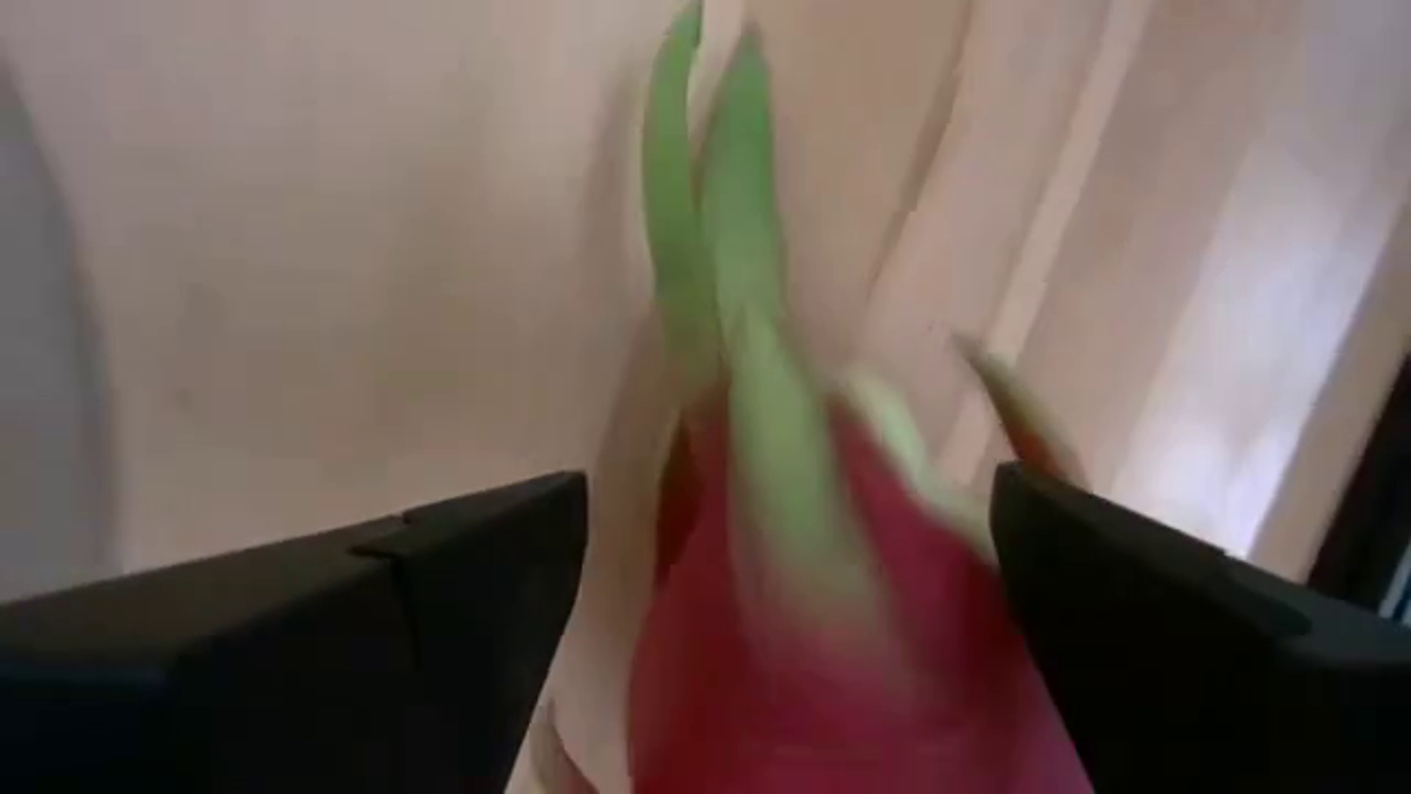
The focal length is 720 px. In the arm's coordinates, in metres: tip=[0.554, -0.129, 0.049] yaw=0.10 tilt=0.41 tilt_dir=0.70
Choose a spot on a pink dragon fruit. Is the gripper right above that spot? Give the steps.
Pink dragon fruit: pixel (849, 596)
Going straight down, the gripper lands at: (680, 461)
Gap right in the image: about 0.011 m
Gap up in the image: about -0.011 m
Image right, in the arm's axes = (cos(yaw), sin(yaw)) = (cos(0.10), sin(0.10)) = (0.995, 0.100)
Image up, in the arm's axes = (-sin(yaw), cos(yaw)) = (-0.100, 0.995)
Move = gap right * image right + gap up * image up = 0.011 * (0.995, 0.100) + (-0.011) * (-0.100, 0.995) = (0.012, -0.010) m
New position = tip + move = (0.554, -0.129) + (0.012, -0.010) = (0.566, -0.139) m
Distance to move = sqrt(0.012^2 + (-0.010)^2) = 0.016 m
Lined up (within 0.02 m)? 0.016 < 0.02, so yes
